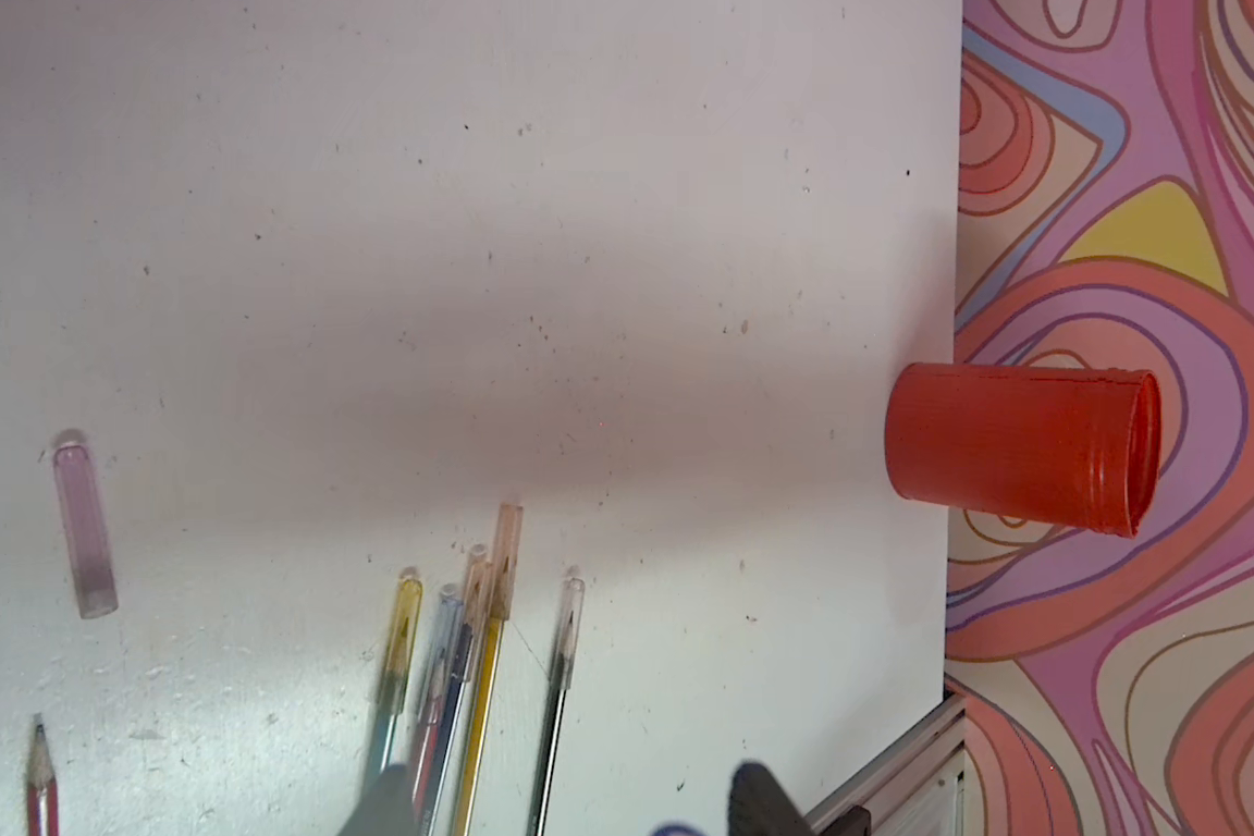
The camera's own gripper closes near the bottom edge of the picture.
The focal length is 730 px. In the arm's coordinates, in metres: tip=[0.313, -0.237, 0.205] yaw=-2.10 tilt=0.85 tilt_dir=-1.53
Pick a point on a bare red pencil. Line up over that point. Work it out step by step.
Bare red pencil: at (41, 794)
Going straight down, the gripper lands at: (164, 545)
Error right in the image ≈ -0.034 m
Error up in the image ≈ -0.062 m
Image right, in the arm's axes = (cos(yaw), sin(yaw)) = (cos(-2.10), sin(-2.10)) = (-0.505, -0.863)
Image up, in the arm's axes = (-sin(yaw), cos(yaw)) = (0.863, -0.505)
Move = error right * image right + error up * image up = -0.034 * (-0.505, -0.863) + (-0.062) * (0.863, -0.505) = (-0.036, 0.061) m
Target = tip + move = (0.313, -0.237) + (-0.036, 0.061) = (0.277, -0.176) m
Distance to move = sqrt((-0.036)^2 + 0.061^2) = 0.071 m
Lined up to begin with (within 0.02 m)? 0.071 >= 0.02, so no
